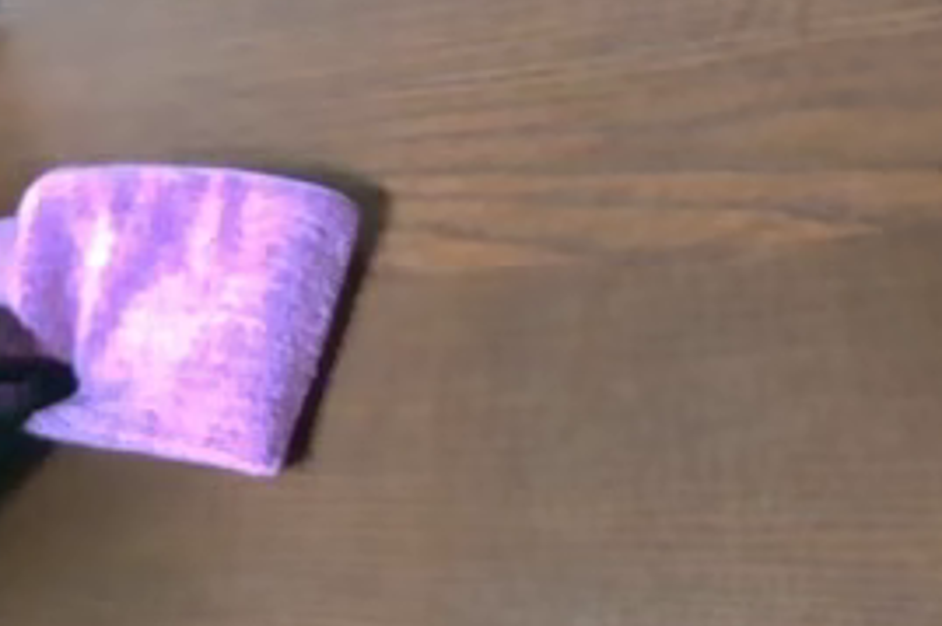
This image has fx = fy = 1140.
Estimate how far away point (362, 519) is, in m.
0.391
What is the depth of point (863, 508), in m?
0.330
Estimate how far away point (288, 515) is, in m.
0.402
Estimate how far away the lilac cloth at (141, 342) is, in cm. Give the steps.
Physical size ~ 10.5 cm
Edge pixels: (123, 448), (171, 168)
Size in the image = sqrt((171 - 123)**2 + (448 - 168)**2) = 284 px
Depth = focal length * physical size / size in the image = 1140 * 10.5 / 284 = 42.1 cm
